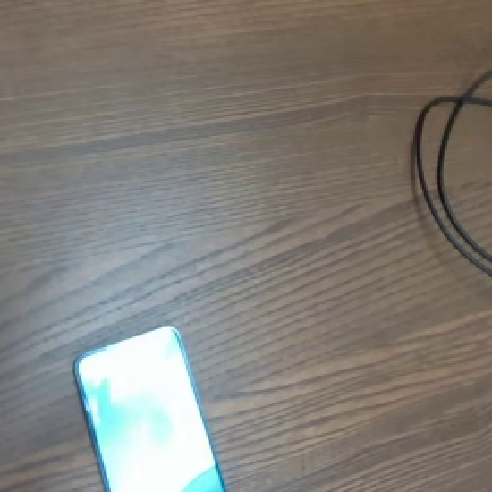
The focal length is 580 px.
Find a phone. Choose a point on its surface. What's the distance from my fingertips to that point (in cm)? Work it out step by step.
Where the fingertips would meet: pixel (249, 387), depth ~ 9.5 cm
Phone: pixel (133, 374), depth ~ 40.9 cm
Ahead = object depth - fingertip depth = 40.9 - 9.5 = 31.4 cm
Right of the fingertips ~ -8.5 cm
Down from the fingertips ~ 10.2 cm
Distance = sqrt(ahead**2 + right**2 + down**2) = sqrt(31.4**2 + (-8.5)**2 + 10.2**2) = 34.1 cm
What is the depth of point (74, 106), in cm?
46.4
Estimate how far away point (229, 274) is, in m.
0.463
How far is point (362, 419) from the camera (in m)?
0.463
